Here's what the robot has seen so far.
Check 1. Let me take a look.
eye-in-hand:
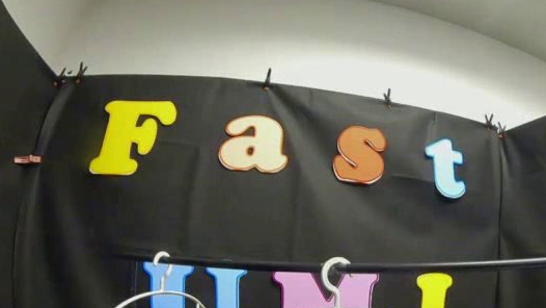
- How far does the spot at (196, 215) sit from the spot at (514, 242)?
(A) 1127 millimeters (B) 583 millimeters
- (A)
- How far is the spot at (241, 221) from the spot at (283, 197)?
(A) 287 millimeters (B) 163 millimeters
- (B)
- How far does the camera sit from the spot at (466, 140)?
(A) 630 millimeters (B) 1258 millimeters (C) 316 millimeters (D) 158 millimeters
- (B)
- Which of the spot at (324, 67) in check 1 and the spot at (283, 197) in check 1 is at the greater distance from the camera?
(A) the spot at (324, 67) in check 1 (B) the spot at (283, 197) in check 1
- (A)
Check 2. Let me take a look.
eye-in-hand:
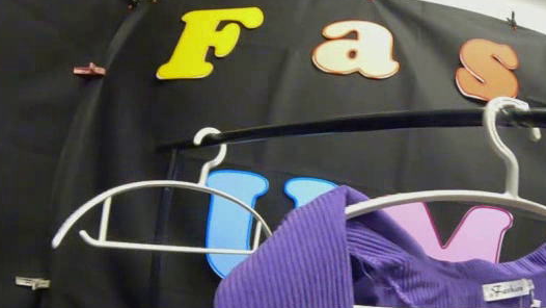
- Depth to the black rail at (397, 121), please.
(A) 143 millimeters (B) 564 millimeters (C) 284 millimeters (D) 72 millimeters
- (C)
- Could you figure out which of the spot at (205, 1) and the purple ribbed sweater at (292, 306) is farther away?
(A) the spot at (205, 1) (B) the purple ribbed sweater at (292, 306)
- (A)
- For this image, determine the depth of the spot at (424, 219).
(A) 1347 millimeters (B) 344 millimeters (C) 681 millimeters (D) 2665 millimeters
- (C)
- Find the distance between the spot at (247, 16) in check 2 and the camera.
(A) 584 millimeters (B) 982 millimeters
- (B)
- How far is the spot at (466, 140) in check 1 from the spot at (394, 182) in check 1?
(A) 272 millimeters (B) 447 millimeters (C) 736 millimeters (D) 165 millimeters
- (B)
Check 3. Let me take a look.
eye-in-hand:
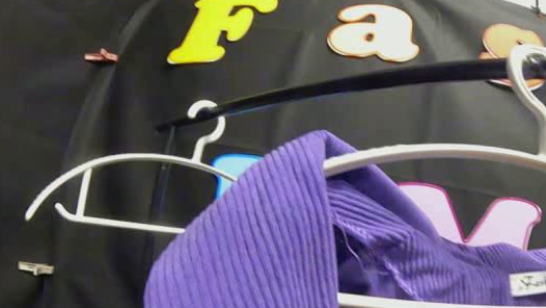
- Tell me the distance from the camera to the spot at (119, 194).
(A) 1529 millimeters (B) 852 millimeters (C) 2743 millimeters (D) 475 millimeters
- (B)
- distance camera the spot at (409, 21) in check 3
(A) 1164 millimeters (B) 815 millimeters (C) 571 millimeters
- (B)
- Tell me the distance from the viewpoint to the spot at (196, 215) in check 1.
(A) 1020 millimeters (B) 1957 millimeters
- (A)
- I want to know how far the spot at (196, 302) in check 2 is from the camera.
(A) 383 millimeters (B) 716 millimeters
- (B)
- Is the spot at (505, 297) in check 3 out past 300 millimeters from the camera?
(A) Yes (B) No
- (B)
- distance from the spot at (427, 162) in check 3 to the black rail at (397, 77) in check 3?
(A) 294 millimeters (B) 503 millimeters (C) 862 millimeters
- (B)
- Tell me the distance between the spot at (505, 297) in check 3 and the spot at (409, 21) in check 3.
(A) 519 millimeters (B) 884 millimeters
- (B)
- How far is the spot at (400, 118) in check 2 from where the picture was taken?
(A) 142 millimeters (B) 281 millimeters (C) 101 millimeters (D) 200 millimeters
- (B)
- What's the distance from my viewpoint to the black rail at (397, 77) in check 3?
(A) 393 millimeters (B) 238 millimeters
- (B)
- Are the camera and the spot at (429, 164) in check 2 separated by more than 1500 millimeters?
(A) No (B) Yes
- (A)
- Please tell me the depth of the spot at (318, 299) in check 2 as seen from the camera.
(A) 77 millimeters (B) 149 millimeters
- (B)
